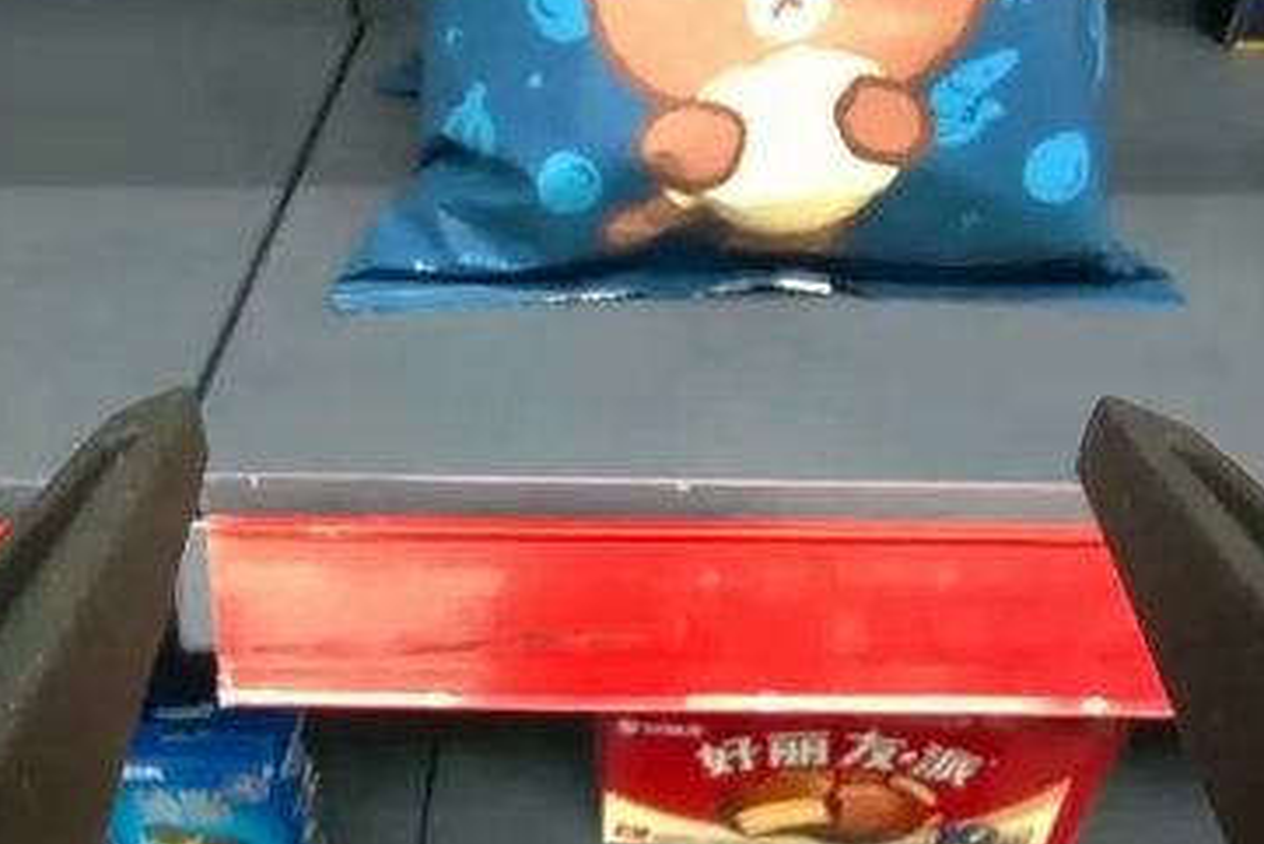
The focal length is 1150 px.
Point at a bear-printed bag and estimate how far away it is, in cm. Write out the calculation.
Location: (751, 47)
Endpoints: (415, 73), (1108, 64)
Apparent span = √((1108 - 415)² + (73 - 64)²) = 693 px
True span ≈ 15.8 cm
Distance = focal length · true span / apparent span = 1150 · 15.8 / 693 = 26.2 cm
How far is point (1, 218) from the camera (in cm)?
32.4
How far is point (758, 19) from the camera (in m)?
0.241
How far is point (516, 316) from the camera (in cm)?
28.0
